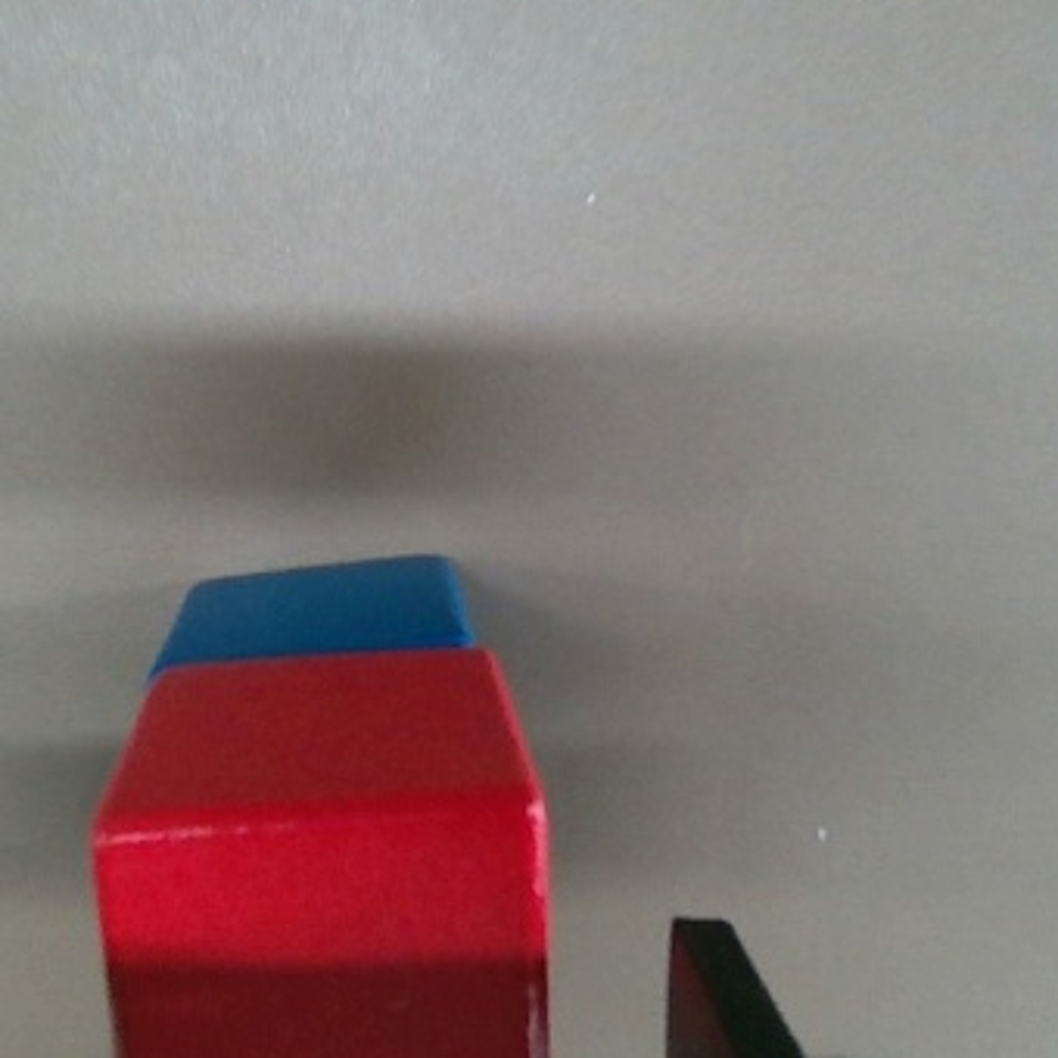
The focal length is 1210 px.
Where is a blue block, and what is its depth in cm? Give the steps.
Location: (315, 611)
Opposite edges: (173, 629), (464, 598)
Size in pixels = sqrt((464 - 173)**2 + (629 - 598)**2) = 293 px
Actual size ~ 4.9 cm
Distance from the camera = focal length * actual size / size in pixels = 1210 * 4.9 / 293 = 20.2 cm
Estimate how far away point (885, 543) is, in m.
0.227
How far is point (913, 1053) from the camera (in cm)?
25.4
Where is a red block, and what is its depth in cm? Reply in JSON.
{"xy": [325, 922], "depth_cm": 12.9}
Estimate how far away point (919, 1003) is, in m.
0.251
